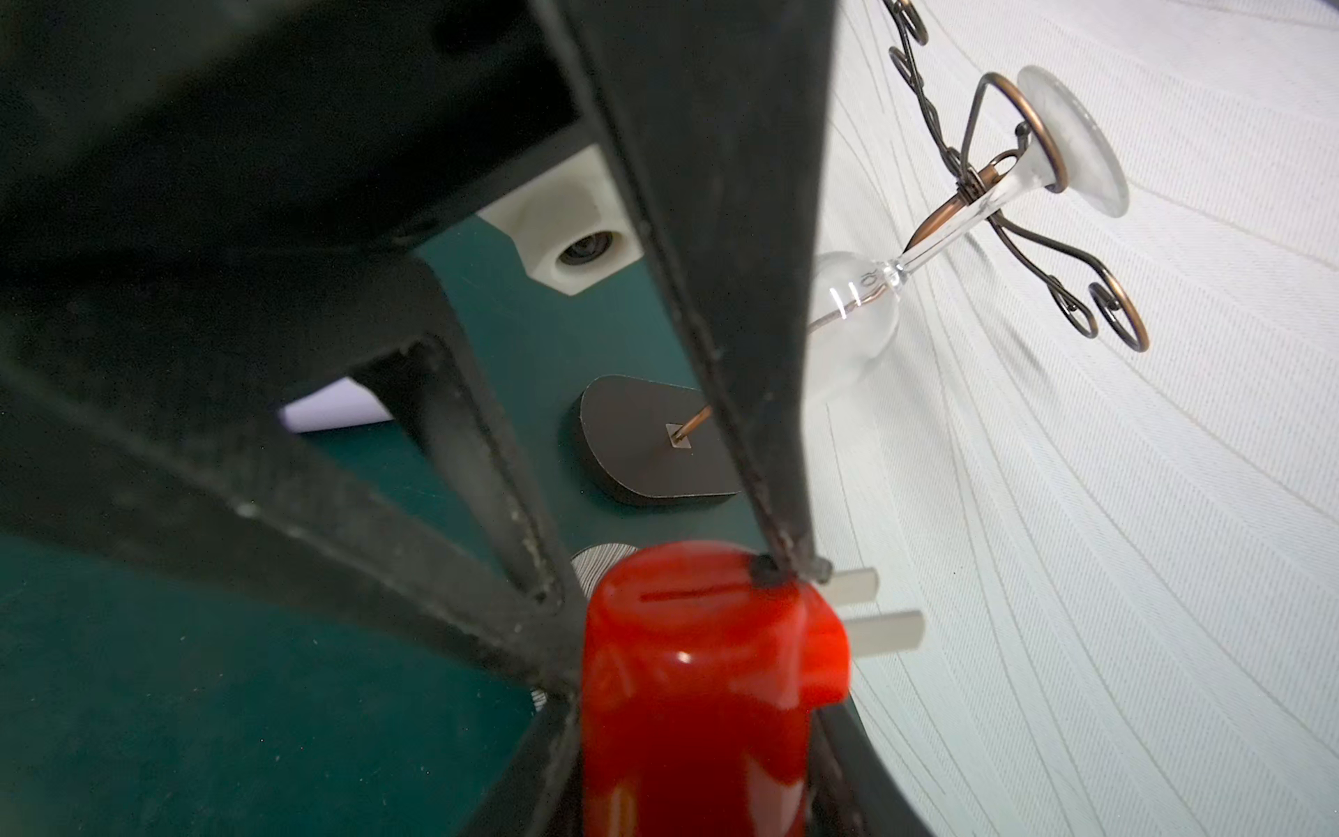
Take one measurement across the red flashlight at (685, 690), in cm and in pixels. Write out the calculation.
True size ≈ 4.4 cm
Edges: (582, 685), (845, 699)
Apparent size = sqrt((845 - 582)^2 + (699 - 685)^2) = 263 px
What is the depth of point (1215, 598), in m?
0.32
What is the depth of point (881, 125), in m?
0.49
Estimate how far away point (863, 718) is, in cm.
48.4
